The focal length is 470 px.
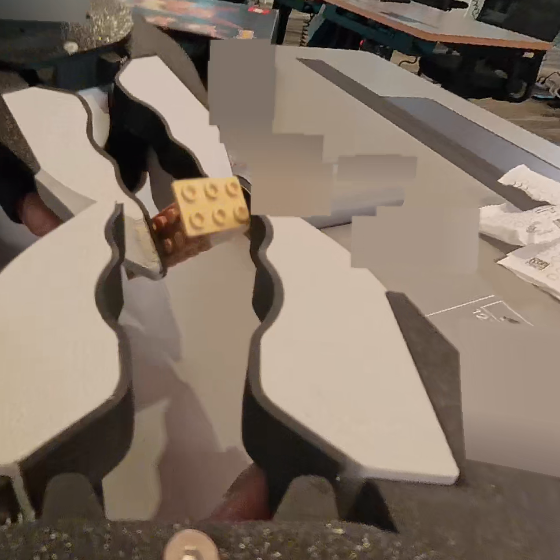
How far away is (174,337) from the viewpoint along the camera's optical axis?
0.786 feet

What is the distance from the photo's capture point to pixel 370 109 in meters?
0.619

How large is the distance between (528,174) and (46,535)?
1.499 ft

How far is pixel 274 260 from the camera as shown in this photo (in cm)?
10.3

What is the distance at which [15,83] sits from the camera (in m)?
0.160

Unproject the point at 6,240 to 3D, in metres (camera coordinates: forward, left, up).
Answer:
(0.265, 0.172, 0.025)

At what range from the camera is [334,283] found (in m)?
0.100

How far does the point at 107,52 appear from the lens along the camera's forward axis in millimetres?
183

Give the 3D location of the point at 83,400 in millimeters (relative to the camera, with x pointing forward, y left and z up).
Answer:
(68, 30, -18)

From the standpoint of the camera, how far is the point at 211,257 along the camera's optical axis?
11.83 inches

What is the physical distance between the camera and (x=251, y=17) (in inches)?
24.07

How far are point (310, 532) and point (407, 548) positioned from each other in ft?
0.034

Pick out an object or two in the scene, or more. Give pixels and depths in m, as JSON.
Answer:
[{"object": "tan plate", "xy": [211, 213], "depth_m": 0.132}, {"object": "brown assembly", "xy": [166, 237], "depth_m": 0.152}]
